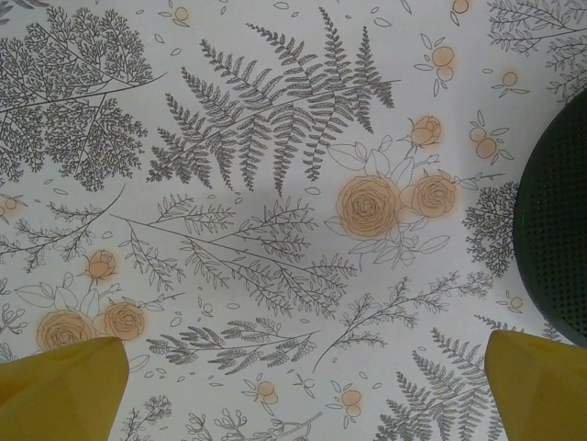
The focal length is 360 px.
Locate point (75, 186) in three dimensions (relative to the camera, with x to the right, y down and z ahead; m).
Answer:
(-0.139, -0.022, 0.222)

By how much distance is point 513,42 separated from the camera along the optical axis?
210mm

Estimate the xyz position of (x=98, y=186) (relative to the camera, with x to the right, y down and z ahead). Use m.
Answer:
(-0.124, -0.022, 0.222)

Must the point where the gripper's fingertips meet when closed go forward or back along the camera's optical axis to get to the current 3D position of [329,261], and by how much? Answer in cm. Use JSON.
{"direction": "forward", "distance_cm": 13.4}

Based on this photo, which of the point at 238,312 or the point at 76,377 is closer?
the point at 76,377

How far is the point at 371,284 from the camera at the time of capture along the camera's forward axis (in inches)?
9.05

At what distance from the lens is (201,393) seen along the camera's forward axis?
9.47 inches

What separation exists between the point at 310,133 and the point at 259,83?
0.141ft

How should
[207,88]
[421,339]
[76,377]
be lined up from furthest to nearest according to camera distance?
[421,339], [207,88], [76,377]

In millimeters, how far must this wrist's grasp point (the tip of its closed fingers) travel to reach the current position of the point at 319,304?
140

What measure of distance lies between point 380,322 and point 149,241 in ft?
0.519

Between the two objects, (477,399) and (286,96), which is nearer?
(286,96)

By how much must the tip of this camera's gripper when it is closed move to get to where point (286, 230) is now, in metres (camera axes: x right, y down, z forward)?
(-0.008, -0.029, 0.132)

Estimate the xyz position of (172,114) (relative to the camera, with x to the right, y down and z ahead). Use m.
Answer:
(-0.075, -0.065, 0.216)

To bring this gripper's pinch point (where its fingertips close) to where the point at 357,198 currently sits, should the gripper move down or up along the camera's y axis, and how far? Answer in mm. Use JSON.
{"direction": "up", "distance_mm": 48}

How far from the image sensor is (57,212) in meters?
0.225

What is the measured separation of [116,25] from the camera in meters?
0.210

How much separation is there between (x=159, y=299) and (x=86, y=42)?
0.533 feet

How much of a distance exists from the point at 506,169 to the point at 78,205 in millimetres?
269

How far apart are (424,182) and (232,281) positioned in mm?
136

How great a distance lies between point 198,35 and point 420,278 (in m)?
0.202

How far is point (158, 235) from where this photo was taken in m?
0.226

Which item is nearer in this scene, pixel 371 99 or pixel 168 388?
pixel 371 99

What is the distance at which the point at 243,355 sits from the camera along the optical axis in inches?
9.32

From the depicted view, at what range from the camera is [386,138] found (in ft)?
0.714

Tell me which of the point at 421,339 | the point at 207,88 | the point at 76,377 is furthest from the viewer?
the point at 421,339

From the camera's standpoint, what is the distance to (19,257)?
22.9 centimetres
